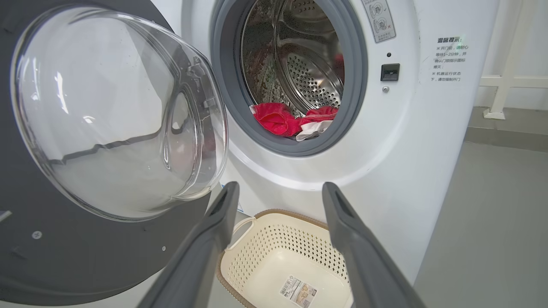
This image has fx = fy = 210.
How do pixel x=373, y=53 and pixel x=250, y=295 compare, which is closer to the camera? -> pixel x=373, y=53
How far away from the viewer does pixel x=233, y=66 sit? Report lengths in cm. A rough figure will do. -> about 51 cm
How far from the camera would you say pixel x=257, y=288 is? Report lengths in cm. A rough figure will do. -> about 56 cm
